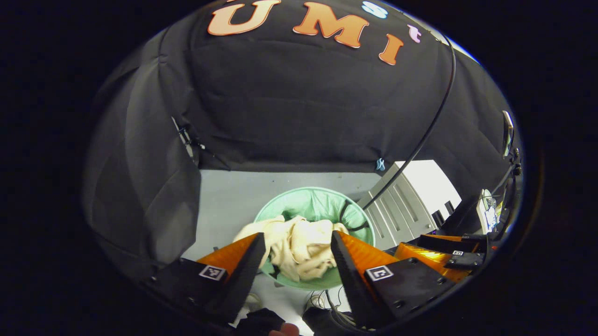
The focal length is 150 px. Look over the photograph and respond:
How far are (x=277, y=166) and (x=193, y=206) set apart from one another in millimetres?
629

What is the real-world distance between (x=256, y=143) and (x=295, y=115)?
0.968ft

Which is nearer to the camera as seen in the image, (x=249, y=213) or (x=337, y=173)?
(x=249, y=213)

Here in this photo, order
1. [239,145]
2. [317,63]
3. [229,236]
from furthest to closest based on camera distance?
1. [239,145]
2. [229,236]
3. [317,63]

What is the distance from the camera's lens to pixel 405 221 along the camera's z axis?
46.3 cm

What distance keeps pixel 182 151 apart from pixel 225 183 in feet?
1.223

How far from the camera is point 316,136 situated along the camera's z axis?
2.776 feet

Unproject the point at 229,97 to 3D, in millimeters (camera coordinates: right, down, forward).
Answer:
(-335, -392, 580)

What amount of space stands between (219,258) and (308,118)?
0.771 m

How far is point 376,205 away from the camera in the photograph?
651 millimetres

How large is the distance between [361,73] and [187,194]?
1.134 m

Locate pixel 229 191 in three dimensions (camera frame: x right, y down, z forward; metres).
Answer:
(-0.436, 0.149, 0.858)

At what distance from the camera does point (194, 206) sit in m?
0.689

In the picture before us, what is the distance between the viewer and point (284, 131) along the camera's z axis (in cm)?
79.5

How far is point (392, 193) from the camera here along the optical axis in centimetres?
55.8

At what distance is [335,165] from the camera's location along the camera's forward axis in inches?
41.87

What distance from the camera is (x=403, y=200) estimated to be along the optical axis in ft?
1.617

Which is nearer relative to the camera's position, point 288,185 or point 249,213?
point 249,213

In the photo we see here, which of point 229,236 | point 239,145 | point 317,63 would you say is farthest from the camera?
point 239,145

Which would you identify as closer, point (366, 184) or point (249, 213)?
point (249, 213)

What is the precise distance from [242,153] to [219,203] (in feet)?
1.235

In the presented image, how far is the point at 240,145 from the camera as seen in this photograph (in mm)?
827

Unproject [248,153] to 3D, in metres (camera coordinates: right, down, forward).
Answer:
(-0.318, -0.119, 0.890)
